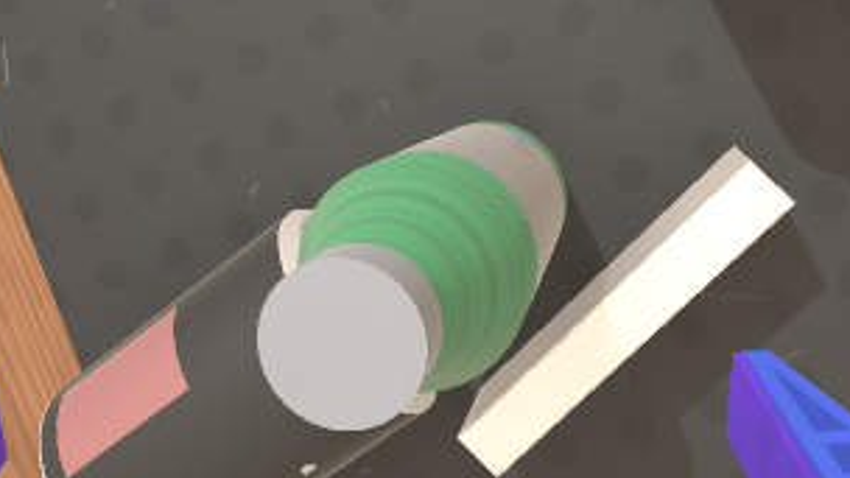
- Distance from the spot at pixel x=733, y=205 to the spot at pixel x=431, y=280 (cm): 11.9 centimetres
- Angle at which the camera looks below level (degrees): 73°
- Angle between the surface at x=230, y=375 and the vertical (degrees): 78°
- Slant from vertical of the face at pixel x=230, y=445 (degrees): 77°
